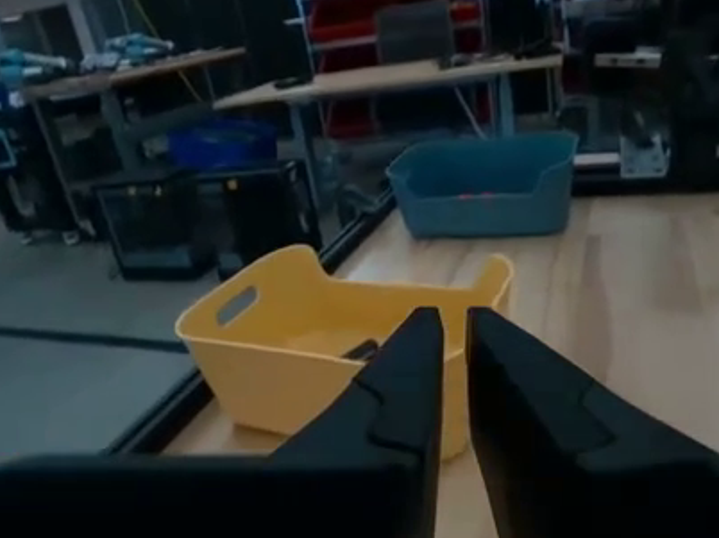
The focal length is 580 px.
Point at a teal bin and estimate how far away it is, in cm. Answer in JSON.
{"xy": [505, 172], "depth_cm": 71.1}
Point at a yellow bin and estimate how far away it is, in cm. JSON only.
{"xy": [270, 331], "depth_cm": 45.1}
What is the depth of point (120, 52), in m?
3.807
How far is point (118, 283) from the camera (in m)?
2.933
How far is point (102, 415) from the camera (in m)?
1.865
